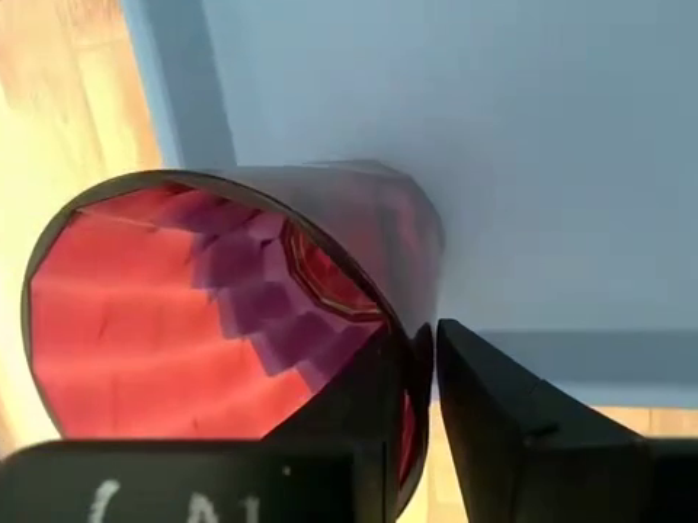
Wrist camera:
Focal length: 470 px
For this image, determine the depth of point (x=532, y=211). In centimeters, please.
Roughly 17.4 centimeters.

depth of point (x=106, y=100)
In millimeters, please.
Around 218 millimeters.

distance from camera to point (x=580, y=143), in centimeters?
16.2 centimeters or so.

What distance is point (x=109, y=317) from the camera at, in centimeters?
Estimated at 11.4 centimeters.

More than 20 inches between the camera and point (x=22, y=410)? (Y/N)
N.

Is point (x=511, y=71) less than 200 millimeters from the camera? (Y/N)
Y.

